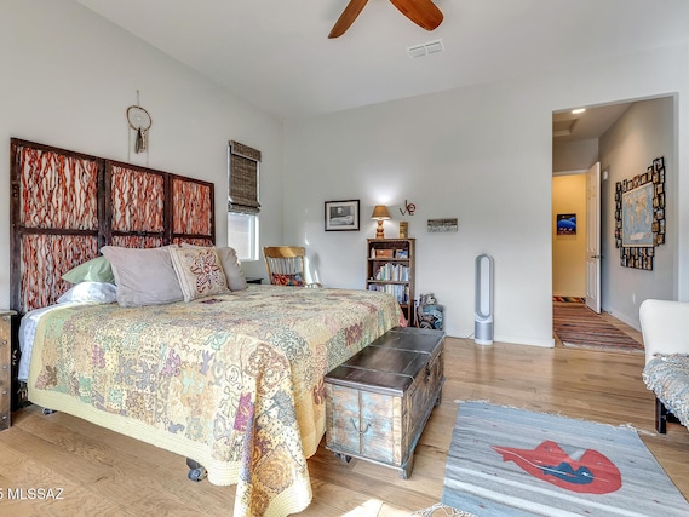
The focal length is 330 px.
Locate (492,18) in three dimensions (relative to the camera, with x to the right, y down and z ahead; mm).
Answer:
(1215, -1971, 2729)

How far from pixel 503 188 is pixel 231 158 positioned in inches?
126

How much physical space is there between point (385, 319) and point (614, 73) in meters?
3.47

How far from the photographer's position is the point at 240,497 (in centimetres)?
111

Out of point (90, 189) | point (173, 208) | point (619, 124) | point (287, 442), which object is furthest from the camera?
point (619, 124)

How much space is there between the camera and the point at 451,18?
2730 mm

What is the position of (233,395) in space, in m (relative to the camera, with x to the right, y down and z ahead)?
(-0.42, 0.51, 1.25)

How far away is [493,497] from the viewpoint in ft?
4.48

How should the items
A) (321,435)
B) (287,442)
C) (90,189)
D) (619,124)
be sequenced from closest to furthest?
1. (287,442)
2. (321,435)
3. (90,189)
4. (619,124)

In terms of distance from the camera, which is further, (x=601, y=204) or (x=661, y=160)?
(x=601, y=204)

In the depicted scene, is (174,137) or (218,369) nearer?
(218,369)

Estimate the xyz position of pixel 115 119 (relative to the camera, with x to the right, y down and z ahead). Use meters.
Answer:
(-1.93, -1.17, 2.81)

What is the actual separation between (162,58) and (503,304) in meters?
4.37

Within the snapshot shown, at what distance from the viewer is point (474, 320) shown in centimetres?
392

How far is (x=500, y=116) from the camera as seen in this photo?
3790 millimetres

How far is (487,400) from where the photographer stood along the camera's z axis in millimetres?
2258

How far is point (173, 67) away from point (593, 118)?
540 centimetres

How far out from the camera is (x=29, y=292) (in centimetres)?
227

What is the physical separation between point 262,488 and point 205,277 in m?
1.66

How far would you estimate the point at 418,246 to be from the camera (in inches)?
166

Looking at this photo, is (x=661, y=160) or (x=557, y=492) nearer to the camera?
(x=557, y=492)

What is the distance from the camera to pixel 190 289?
236cm

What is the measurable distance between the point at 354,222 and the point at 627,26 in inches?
127
